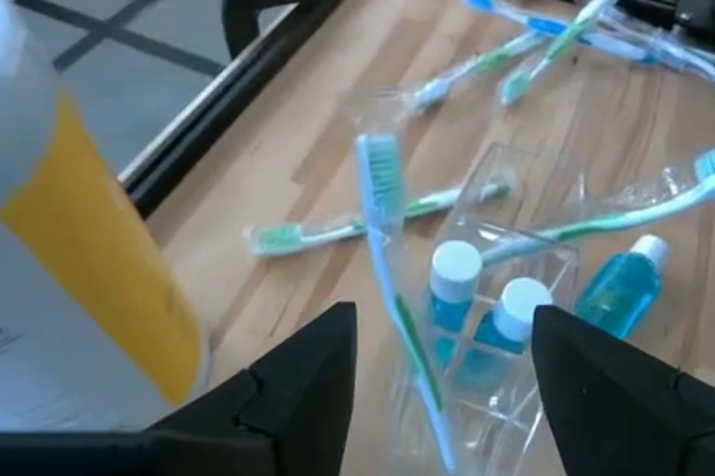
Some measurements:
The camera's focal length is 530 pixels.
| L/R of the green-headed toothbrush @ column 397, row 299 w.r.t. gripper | left |
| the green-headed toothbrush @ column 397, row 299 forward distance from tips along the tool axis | 10.4 cm |
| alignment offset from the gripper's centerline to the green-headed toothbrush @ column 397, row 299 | 1.0 cm to the left, then 4.2 cm down |
